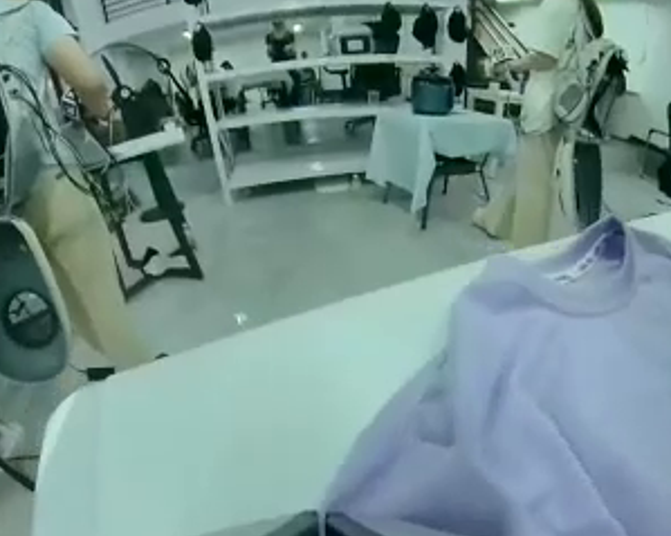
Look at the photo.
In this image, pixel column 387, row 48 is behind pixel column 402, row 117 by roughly 0.56 m.
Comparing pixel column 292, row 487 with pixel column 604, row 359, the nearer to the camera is pixel column 292, row 487.
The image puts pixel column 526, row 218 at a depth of 1.71 m.
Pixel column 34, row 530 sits 0.10 m from the camera.
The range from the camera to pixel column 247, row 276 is 1.81 m.
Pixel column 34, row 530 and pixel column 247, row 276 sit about 1.74 m from each other.
